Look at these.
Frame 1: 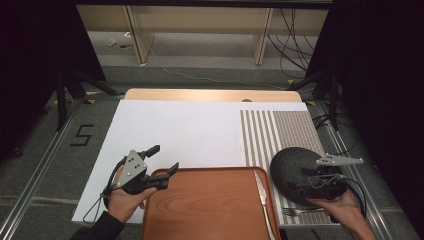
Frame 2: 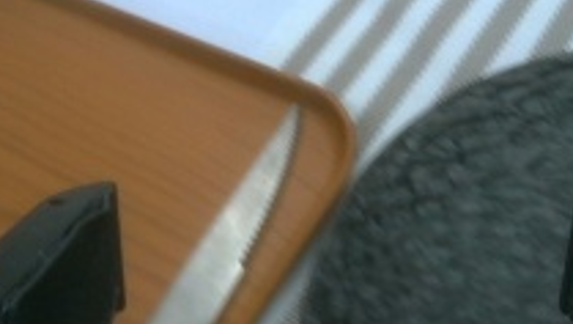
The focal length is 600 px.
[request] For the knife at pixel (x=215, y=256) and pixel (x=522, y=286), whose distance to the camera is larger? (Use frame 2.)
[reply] The knife at pixel (x=215, y=256)
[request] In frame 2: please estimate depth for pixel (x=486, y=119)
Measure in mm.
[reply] 205 millimetres
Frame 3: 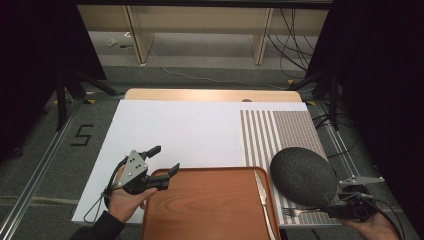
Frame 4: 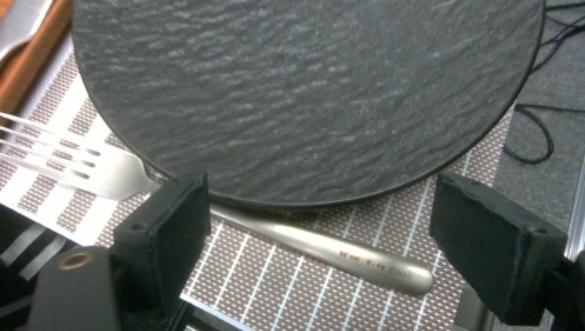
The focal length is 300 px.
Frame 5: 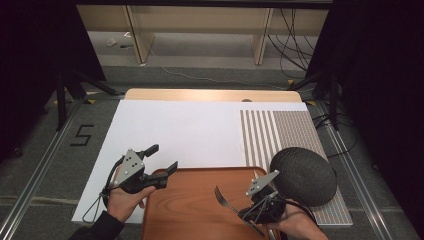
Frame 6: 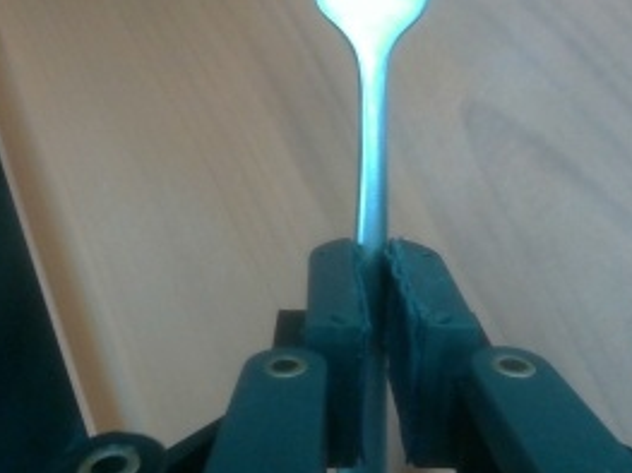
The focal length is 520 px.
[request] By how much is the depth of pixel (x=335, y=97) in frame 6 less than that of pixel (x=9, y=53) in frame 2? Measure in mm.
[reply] 132 millimetres
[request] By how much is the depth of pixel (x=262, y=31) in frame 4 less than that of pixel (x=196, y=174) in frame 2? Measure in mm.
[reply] 95 millimetres
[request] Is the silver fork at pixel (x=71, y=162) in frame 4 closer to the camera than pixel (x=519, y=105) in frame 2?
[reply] Yes
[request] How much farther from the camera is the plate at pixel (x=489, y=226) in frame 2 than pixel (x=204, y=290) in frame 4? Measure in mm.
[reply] 66 millimetres
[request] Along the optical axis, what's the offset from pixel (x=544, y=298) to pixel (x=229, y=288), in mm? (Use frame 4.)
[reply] 64 millimetres
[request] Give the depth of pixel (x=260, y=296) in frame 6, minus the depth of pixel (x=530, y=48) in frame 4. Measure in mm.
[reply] 47 millimetres
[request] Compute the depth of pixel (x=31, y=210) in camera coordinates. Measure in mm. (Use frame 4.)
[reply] 141 millimetres
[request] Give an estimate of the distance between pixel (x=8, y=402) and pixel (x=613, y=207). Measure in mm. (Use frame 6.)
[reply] 203 millimetres
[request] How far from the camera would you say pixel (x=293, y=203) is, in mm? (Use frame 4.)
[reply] 110 millimetres
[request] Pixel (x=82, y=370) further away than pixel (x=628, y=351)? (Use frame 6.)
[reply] Yes
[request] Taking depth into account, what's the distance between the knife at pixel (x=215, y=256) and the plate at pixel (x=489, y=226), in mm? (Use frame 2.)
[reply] 94 millimetres
